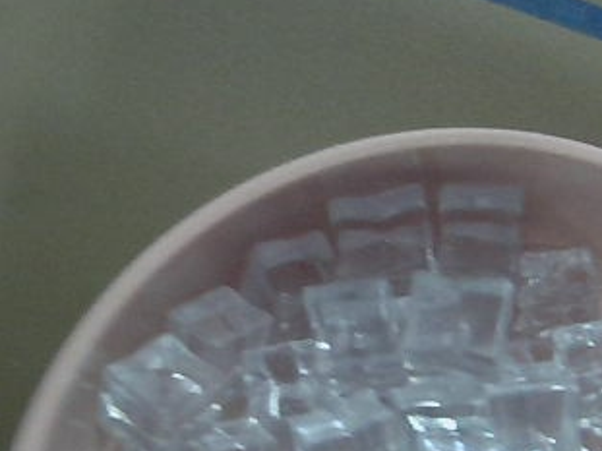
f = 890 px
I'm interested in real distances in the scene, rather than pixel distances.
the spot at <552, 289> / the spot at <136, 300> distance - 115 mm.
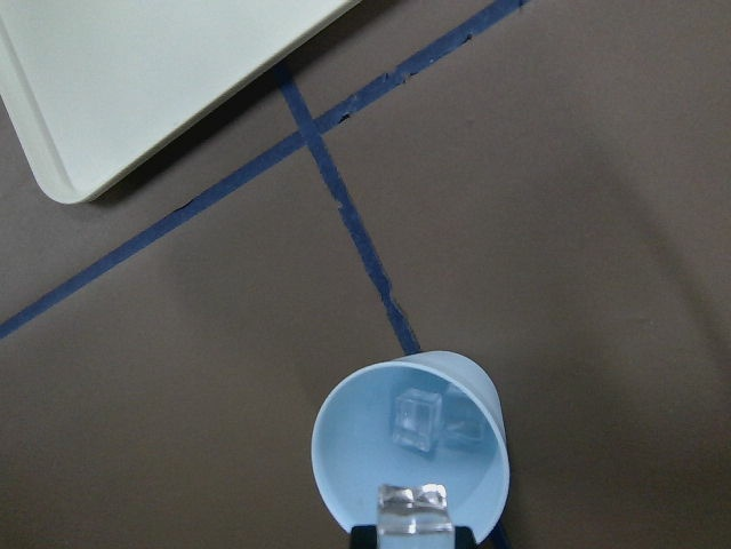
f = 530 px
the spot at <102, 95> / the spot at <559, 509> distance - 362 mm.
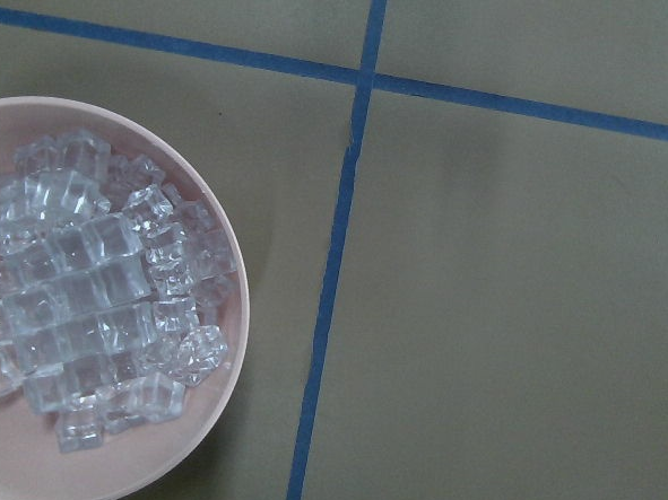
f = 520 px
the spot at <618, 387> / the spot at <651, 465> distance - 63 mm.
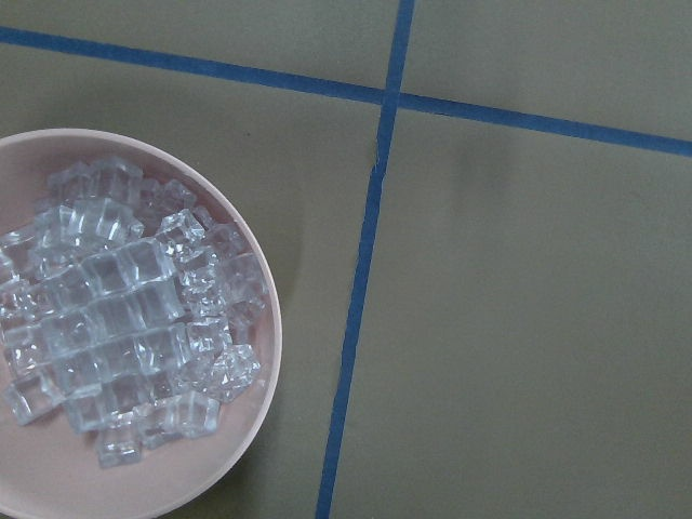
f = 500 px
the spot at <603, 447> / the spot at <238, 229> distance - 303 mm.
